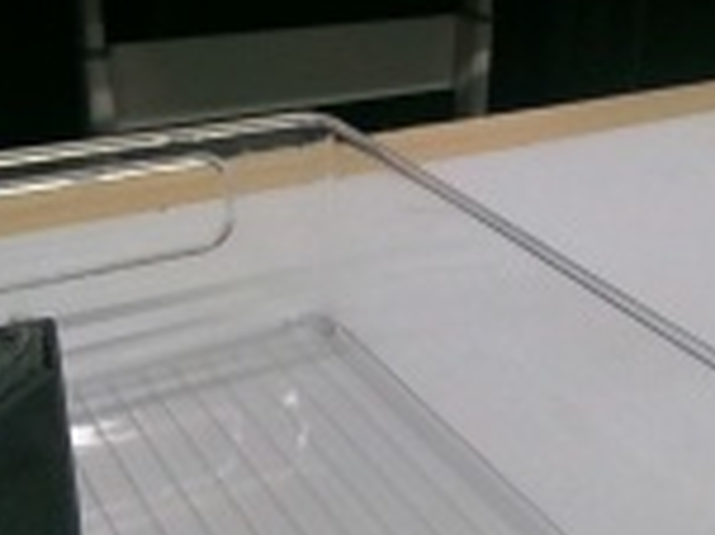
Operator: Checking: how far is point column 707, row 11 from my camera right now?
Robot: Maybe 161.0 centimeters.
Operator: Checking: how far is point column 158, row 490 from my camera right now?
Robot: Maybe 30.0 centimeters.
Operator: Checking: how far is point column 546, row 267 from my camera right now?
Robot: Maybe 26.1 centimeters.
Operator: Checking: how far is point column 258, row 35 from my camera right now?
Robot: Maybe 204.0 centimeters.
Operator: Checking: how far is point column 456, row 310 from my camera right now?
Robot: Maybe 31.2 centimeters.
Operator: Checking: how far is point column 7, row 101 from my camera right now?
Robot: Maybe 171.3 centimeters.
